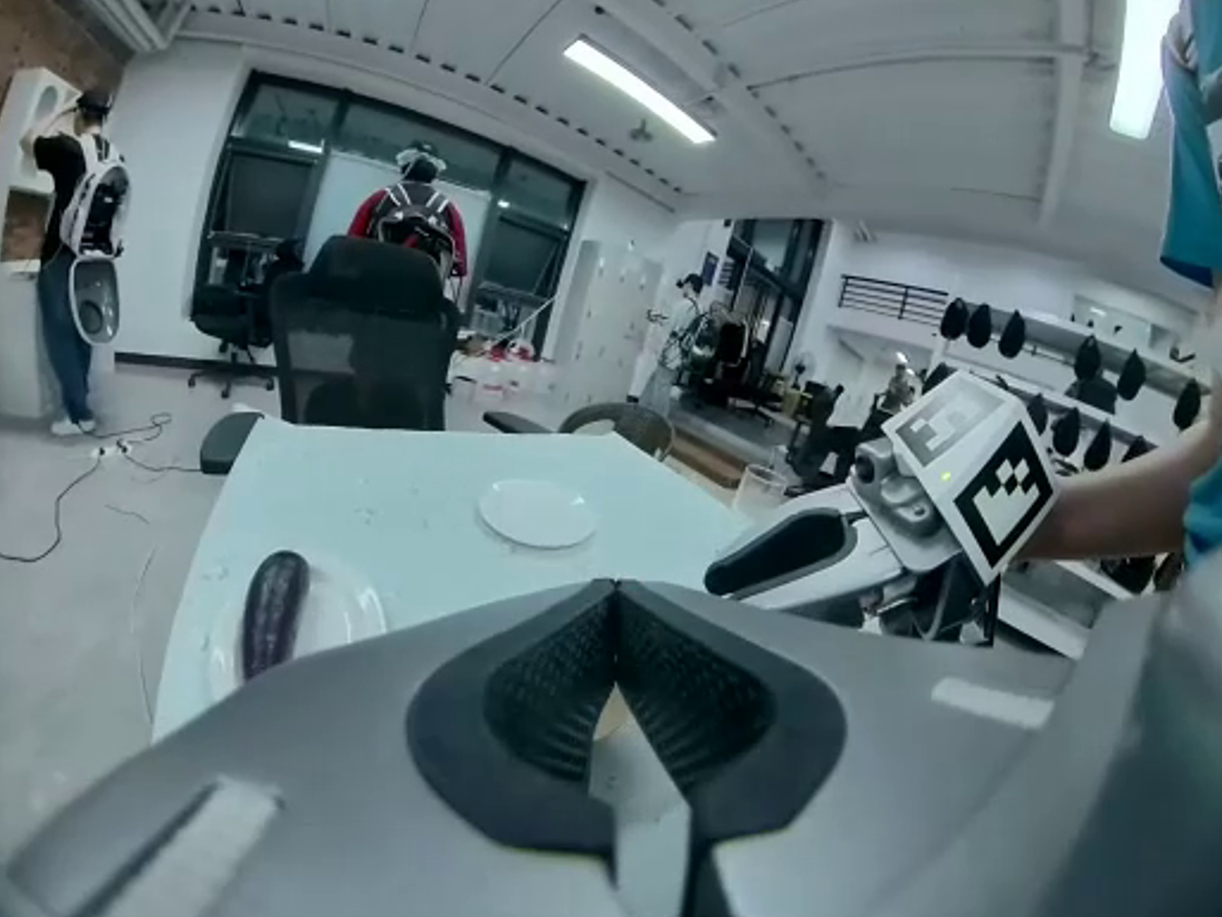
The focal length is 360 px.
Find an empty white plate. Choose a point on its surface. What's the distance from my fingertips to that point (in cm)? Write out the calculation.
Where the fingertips would meet: pixel (636, 574), depth ≈ 11.0 cm
Empty white plate: pixel (539, 513), depth ≈ 45.1 cm
Ahead = object depth - fingertip depth = 45.1 - 11.0 = 34.1 cm
Right of the fingertips ≈ -10.2 cm
Down from the fingertips ≈ 8.2 cm
Total distance = √(ahead² + right² + down²) = √(34.1² + (-10.2)² + 8.2²) = 36.5 cm
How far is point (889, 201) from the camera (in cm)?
239.2
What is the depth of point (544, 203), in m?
3.669
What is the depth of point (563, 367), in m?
3.771
